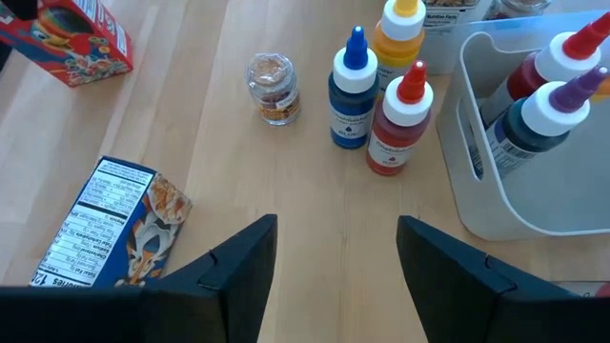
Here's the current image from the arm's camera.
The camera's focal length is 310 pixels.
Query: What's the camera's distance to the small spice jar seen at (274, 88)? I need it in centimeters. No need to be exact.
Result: 24
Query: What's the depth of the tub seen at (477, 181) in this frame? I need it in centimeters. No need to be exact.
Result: 20
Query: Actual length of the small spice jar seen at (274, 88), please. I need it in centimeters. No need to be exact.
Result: 6
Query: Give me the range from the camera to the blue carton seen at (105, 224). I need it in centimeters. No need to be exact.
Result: 18
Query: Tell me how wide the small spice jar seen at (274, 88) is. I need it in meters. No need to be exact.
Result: 0.04
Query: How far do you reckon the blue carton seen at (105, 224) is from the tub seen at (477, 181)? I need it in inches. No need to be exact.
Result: 9
